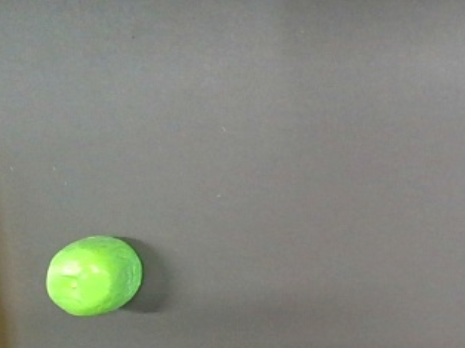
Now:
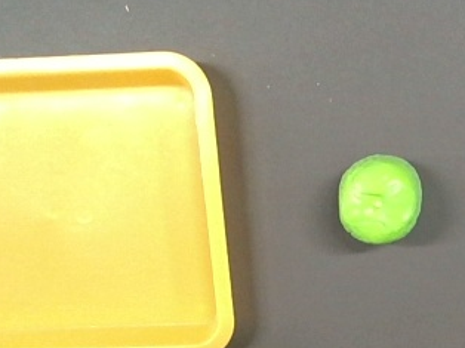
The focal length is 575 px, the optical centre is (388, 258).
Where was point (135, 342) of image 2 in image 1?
out of view
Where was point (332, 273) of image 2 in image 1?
[71, 330]
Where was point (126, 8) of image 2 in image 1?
out of view
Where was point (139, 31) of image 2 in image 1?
out of view
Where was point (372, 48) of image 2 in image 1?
[99, 140]
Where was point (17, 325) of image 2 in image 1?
out of view
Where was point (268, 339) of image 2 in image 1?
out of view
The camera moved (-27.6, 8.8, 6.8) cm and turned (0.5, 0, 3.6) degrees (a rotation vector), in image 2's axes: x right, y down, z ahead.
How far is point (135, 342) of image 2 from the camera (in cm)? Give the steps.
Match in image 1: out of view, so can't triangulate
Depth ≈ 52.2 cm
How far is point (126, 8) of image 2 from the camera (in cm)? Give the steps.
Match in image 1: out of view, so can't triangulate
Depth ≈ 48.4 cm
